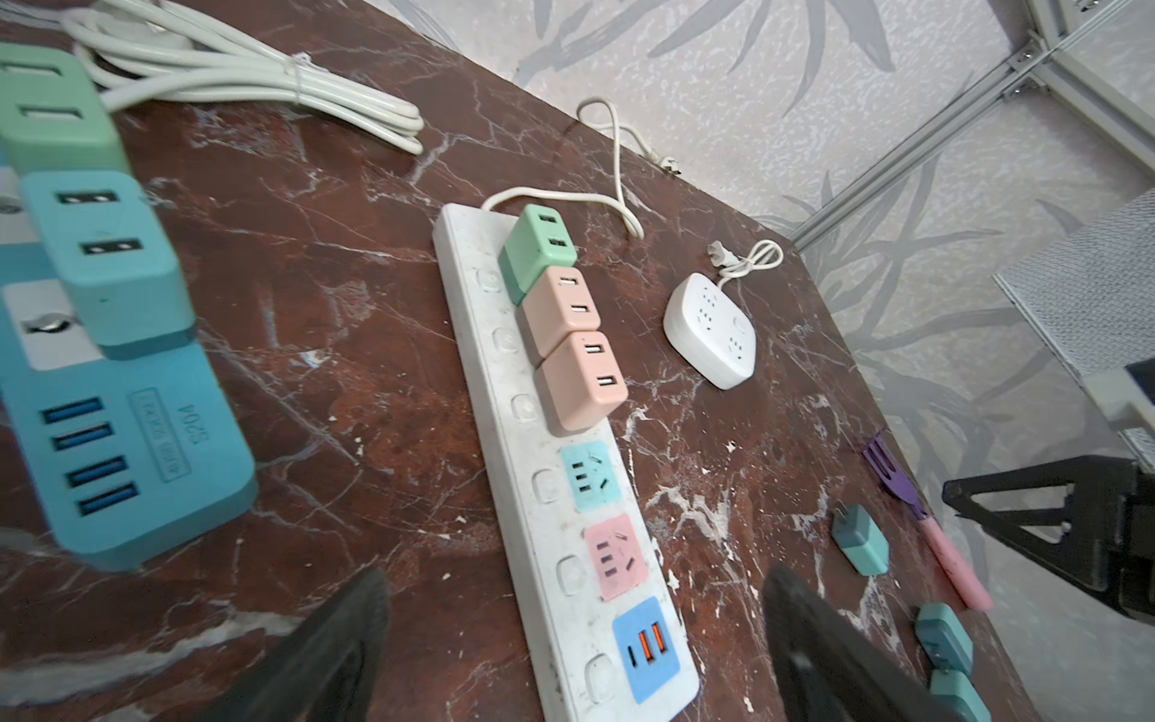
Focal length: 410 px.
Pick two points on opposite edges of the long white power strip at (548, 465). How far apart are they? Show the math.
Real size ≈ 8.0 cm
Edges: (489, 481), (617, 447)
Apparent size = √((617 − 489)² + (481 − 447)²) = 132 px
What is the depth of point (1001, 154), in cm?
59.1
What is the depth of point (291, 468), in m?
0.185
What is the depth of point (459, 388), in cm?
24.9
